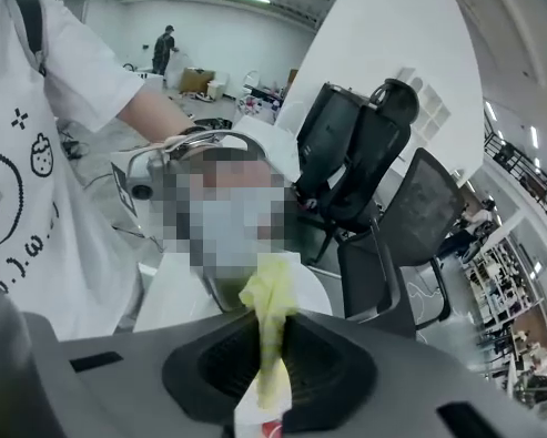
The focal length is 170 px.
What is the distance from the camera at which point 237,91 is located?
359.0 centimetres

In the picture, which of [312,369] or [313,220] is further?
[313,220]

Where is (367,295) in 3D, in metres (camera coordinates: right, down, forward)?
(0.389, 0.314, 0.596)

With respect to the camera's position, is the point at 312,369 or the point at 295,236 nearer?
the point at 312,369

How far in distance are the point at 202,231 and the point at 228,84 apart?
4.90 meters

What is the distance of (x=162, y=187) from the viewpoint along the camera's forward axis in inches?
4.86

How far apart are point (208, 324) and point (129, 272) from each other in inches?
15.77

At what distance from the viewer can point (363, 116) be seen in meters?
0.79

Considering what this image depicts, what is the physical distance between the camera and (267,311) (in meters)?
0.09

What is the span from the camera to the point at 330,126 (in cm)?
116.1

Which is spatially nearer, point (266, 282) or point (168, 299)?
point (266, 282)

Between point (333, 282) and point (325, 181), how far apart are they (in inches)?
29.01

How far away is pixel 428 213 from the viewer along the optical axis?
582 mm

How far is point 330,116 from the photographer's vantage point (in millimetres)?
1175

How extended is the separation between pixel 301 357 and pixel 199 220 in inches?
3.85

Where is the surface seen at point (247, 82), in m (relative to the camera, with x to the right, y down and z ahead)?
(-0.635, -3.358, 3.457)

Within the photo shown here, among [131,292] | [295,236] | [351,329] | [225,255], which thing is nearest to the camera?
[351,329]

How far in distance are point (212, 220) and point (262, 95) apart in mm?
2526

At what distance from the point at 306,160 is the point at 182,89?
3919 millimetres

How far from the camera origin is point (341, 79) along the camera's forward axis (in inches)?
48.12

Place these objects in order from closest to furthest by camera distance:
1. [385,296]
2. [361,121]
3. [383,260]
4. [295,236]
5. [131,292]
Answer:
[131,292], [385,296], [383,260], [361,121], [295,236]

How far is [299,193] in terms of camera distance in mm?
1465

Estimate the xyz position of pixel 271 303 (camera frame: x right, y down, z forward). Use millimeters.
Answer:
(-1, 51, 94)
